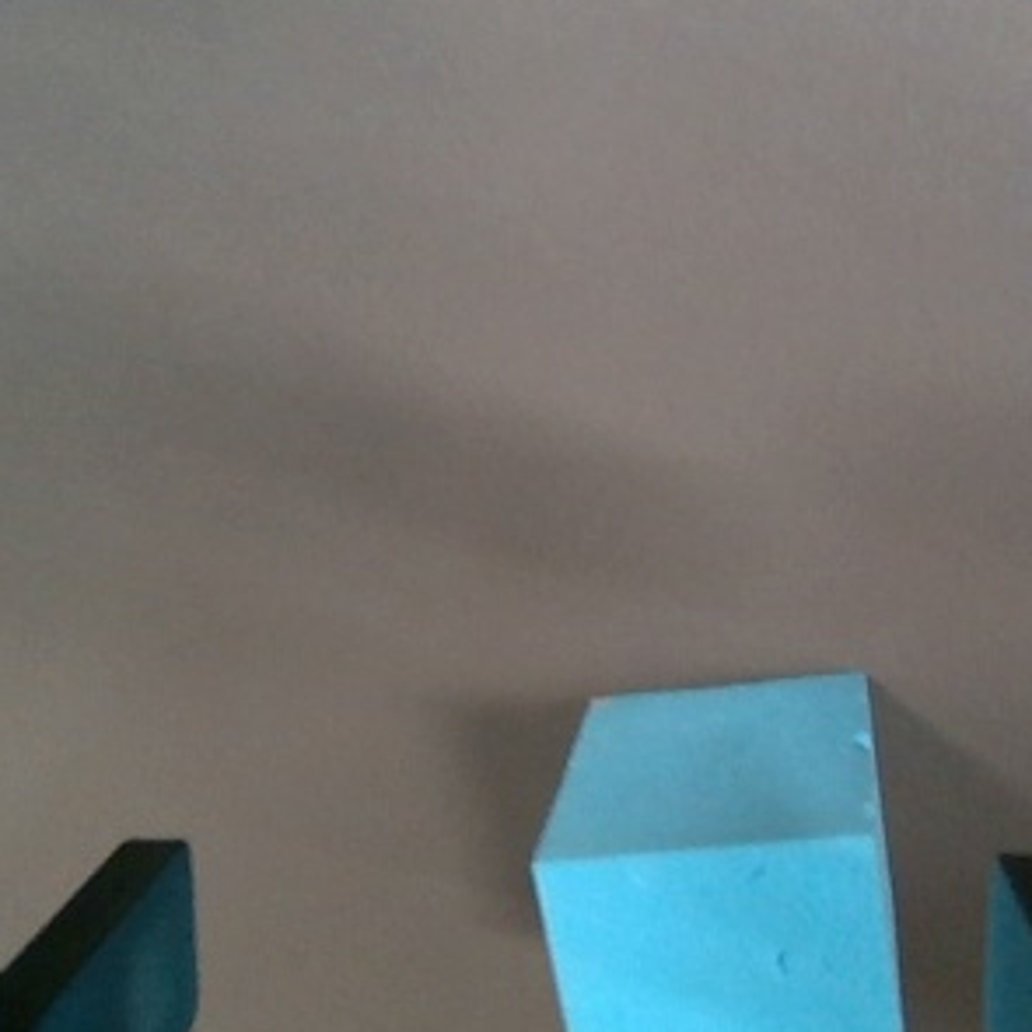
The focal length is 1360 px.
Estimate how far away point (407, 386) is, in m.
0.274
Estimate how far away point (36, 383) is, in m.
0.282
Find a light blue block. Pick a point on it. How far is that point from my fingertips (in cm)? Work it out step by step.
Where the fingertips would meet: pixel (594, 922), depth ≈ 16.4 cm
Light blue block: pixel (711, 858), depth ≈ 22.7 cm
Forward = object depth - fingertip depth = 22.7 - 16.4 = 6.3 cm
Right of the fingertips ≈ 1.6 cm
Down from the fingertips ≈ 1.3 cm
Total distance = √(forward² + right² + down²) = √(6.3² + 1.6² + 1.3²) = 6.6 cm
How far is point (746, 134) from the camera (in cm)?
25.4
